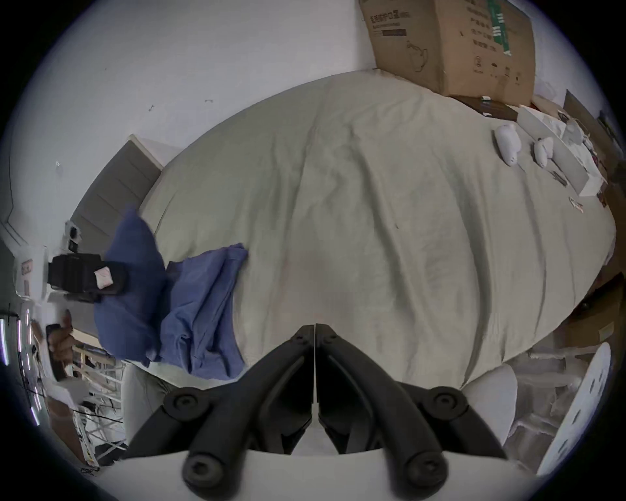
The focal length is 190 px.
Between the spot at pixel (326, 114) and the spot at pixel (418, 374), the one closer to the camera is the spot at pixel (418, 374).
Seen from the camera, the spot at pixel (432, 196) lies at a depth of 0.193m.
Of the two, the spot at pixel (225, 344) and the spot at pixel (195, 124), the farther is the spot at pixel (195, 124).
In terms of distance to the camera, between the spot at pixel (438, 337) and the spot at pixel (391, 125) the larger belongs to the spot at pixel (391, 125).
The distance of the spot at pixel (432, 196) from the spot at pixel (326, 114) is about 0.353m.
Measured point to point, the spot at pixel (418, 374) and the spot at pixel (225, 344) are 0.210m apart.
